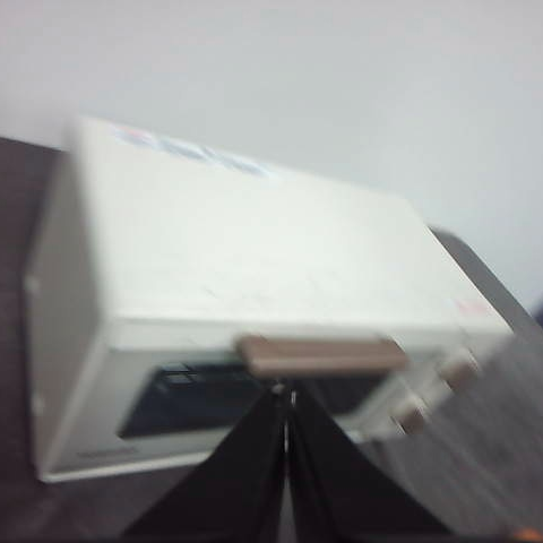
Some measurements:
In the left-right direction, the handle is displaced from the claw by 2 centimeters to the right.
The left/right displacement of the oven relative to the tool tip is 2 centimeters to the left.
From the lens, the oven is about 35 centimeters away.
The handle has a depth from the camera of 33 centimeters.
